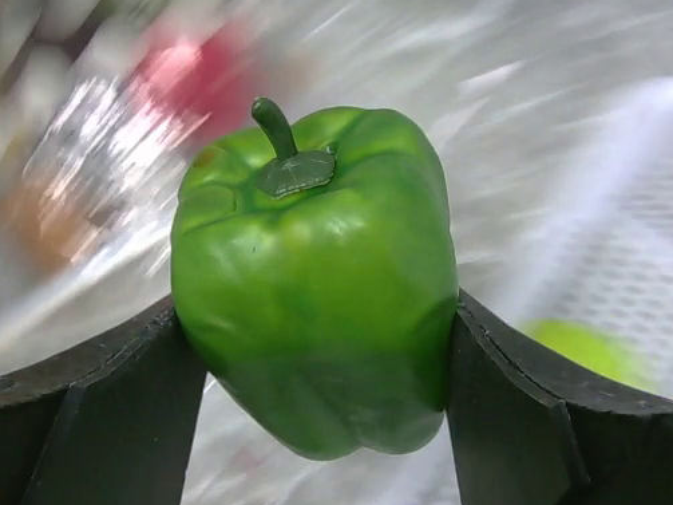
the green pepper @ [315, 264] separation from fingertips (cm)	4.7
